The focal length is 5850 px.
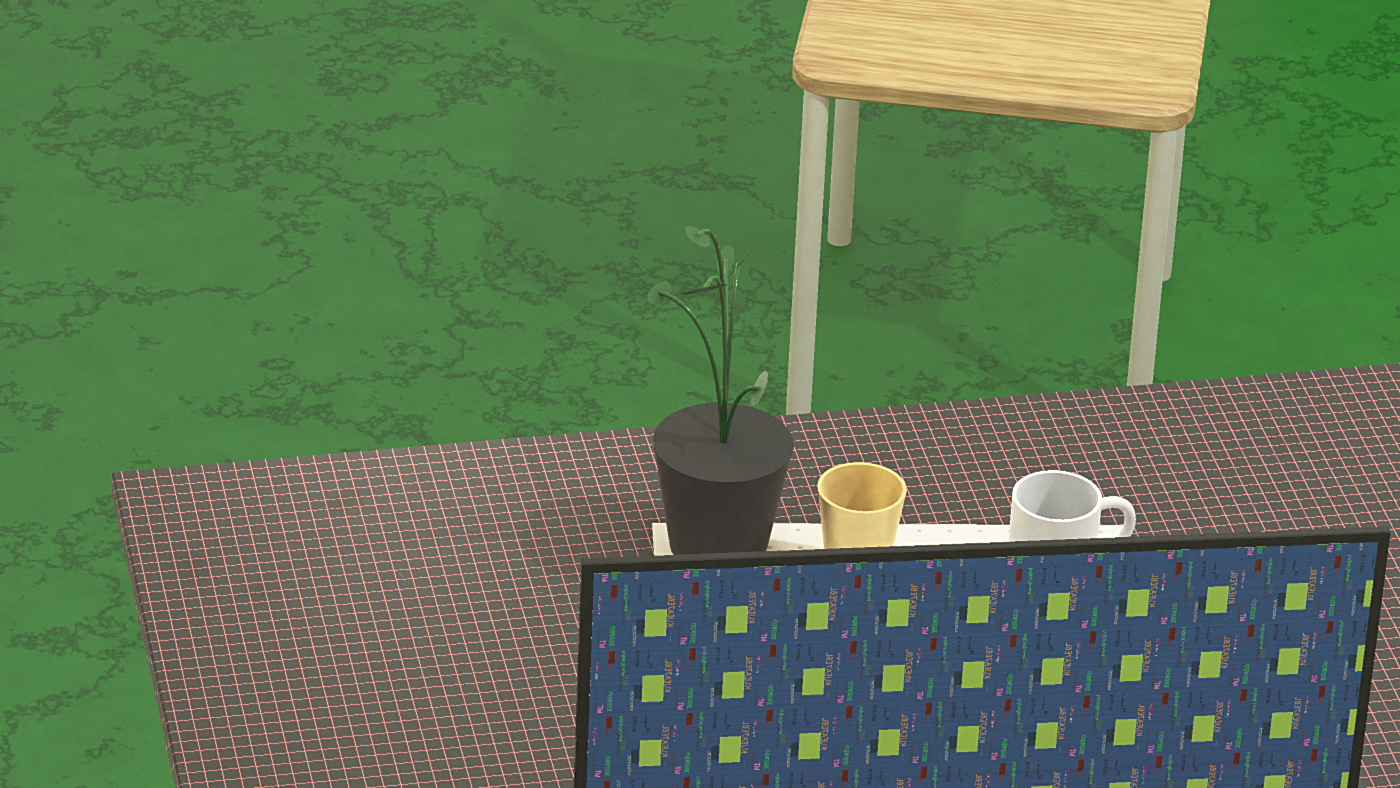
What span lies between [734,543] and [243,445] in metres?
1.482

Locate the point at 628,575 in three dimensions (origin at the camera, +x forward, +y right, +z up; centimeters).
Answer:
(434.3, -5.3, -13.5)

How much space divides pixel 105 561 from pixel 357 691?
1.369 meters

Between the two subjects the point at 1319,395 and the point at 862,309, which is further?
the point at 862,309

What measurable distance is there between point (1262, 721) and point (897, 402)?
7.122 feet

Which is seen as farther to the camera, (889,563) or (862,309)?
(862,309)

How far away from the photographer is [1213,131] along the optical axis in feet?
23.499

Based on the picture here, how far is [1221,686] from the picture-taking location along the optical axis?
4470 mm

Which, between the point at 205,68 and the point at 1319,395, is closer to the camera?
the point at 1319,395

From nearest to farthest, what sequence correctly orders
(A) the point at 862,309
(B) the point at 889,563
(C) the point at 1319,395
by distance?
(B) the point at 889,563, (C) the point at 1319,395, (A) the point at 862,309

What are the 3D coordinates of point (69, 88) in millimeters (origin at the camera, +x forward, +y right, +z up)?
(7143, -770, 373)

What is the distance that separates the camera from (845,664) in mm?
4414

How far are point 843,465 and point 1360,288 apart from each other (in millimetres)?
1853

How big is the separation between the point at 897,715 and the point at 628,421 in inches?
85.20

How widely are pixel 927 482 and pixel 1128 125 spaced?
1.113 metres

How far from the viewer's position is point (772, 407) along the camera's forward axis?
6.623 metres

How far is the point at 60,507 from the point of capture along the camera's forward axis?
21.019 ft

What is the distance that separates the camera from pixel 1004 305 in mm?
6818

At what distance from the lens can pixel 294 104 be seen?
7132 mm

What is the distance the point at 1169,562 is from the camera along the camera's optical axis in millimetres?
4398

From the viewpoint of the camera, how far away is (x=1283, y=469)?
5.338 metres

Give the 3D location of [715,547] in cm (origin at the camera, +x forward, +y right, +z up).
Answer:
(514.3, 1.4, -13.5)

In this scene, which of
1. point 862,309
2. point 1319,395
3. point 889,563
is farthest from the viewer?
point 862,309
